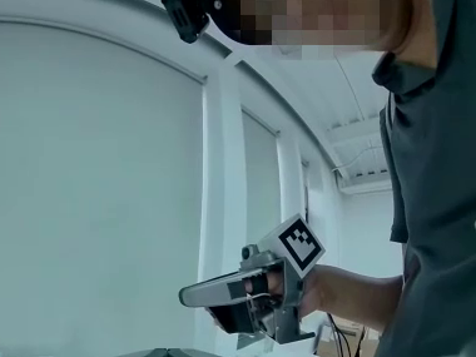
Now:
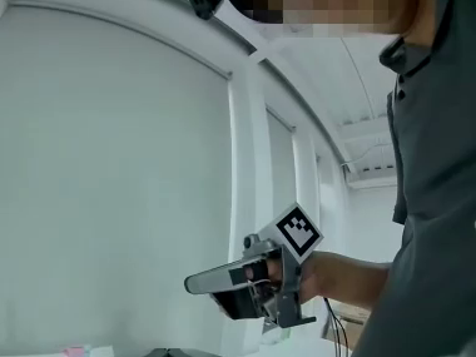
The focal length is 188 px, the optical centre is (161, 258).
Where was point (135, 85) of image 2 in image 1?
[99, 94]
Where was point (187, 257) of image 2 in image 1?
[149, 267]
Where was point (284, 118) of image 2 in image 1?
[268, 122]
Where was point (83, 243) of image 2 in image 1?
[36, 252]
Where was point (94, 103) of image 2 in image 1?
[54, 114]
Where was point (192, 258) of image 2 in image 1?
[155, 268]
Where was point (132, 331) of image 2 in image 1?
[88, 342]
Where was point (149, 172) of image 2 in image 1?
[108, 180]
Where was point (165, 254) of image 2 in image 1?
[125, 264]
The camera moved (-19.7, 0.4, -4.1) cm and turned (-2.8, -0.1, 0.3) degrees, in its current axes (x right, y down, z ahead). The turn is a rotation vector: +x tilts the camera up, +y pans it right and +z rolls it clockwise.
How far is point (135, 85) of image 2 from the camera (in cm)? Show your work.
In image 1: (99, 94)
Lens distortion: too large to triangulate
Estimated depth ≈ 77.8 cm
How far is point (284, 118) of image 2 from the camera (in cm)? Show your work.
In image 1: (268, 122)
Lens distortion: too large to triangulate
Estimated depth ≈ 140.3 cm
